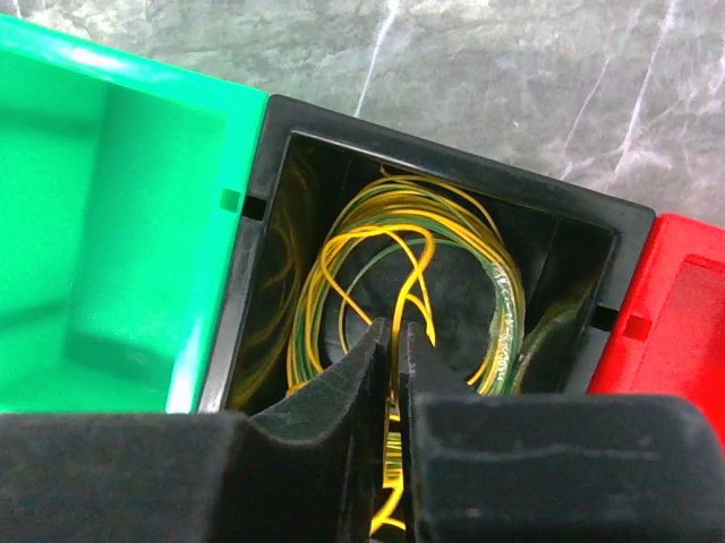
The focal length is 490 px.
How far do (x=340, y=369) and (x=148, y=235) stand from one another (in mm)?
184

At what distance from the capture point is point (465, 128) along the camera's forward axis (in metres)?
0.215

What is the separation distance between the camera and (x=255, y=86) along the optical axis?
0.763 feet

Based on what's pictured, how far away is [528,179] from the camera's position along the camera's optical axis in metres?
0.138

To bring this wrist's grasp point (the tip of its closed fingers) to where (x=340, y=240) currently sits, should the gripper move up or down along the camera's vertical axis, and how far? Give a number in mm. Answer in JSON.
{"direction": "up", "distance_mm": 31}

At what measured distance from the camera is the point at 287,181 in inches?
6.30

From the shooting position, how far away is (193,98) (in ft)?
0.511

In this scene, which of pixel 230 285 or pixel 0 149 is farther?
pixel 0 149

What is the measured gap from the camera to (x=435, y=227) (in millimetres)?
207

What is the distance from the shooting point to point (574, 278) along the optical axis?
16.4 centimetres

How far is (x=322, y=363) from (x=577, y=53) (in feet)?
0.599

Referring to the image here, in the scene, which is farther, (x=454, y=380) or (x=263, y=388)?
(x=263, y=388)

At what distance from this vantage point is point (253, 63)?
23.1cm

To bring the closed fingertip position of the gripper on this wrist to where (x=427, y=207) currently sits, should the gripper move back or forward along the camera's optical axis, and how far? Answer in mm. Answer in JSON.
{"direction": "forward", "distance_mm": 57}

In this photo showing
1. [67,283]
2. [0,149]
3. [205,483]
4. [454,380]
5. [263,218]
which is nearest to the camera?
[205,483]

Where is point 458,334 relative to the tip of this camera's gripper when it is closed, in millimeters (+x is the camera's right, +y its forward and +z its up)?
(34, 77, -11)

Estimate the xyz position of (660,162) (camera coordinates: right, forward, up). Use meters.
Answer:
(0.129, 0.199, 0.047)

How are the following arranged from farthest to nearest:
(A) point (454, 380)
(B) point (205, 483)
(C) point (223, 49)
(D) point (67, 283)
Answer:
(D) point (67, 283) → (C) point (223, 49) → (A) point (454, 380) → (B) point (205, 483)

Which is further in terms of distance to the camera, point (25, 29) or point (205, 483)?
point (25, 29)

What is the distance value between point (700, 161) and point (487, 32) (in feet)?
0.353

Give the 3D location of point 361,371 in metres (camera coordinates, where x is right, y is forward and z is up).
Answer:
(0.000, 0.102, -0.021)

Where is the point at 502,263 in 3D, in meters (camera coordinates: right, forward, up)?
(0.059, 0.203, 0.004)

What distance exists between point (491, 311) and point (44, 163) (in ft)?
0.670

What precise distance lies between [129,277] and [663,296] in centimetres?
23.8

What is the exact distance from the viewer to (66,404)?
0.246 meters

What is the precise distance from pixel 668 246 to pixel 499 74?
0.114 meters

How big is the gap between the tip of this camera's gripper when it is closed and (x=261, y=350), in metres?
0.063
